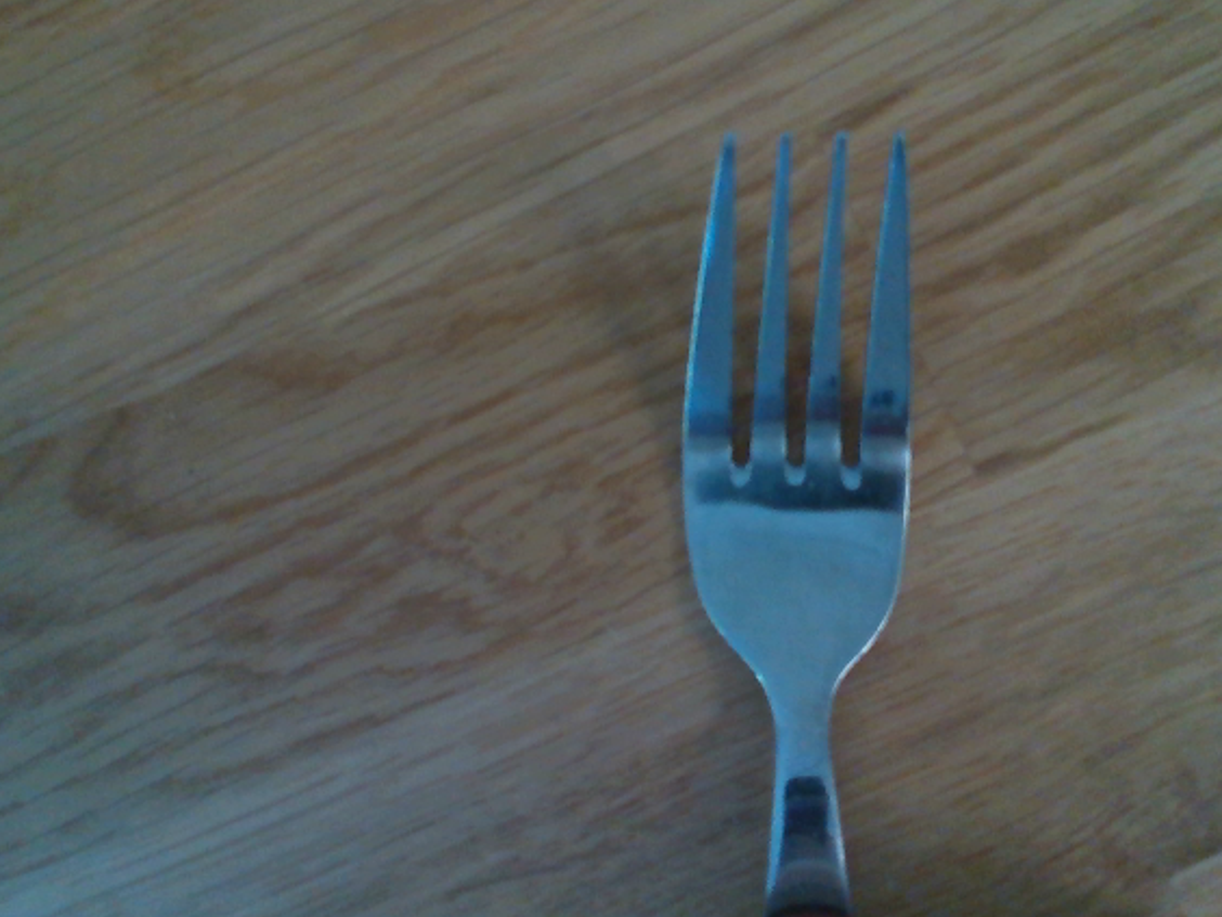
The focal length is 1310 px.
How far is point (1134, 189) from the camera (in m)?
0.167
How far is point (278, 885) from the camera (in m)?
0.157
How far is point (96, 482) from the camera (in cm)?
16.7
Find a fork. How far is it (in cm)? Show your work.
Position in the image: (796, 549)
Edges: (687, 534), (902, 534)
Size in the image = 902 − 687 = 215 px
Actual size ≈ 2.6 cm
Depth = focal length × actual size / size in the image = 1310 × 2.6 / 215 = 15.8 cm
